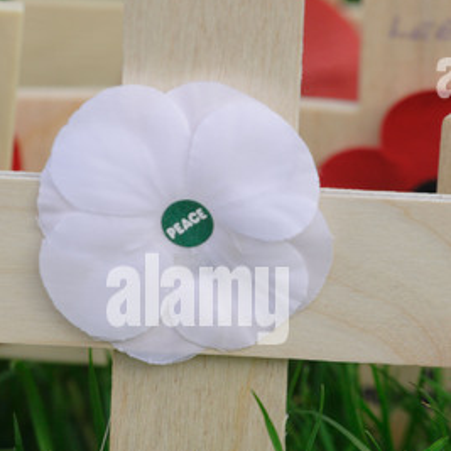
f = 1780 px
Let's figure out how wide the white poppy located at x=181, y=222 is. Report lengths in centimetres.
~4.2 cm
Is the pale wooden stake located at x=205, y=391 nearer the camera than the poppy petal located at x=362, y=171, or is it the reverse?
the pale wooden stake
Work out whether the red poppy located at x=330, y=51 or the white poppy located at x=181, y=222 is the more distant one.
the red poppy
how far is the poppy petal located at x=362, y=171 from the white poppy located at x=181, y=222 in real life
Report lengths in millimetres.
~70 mm
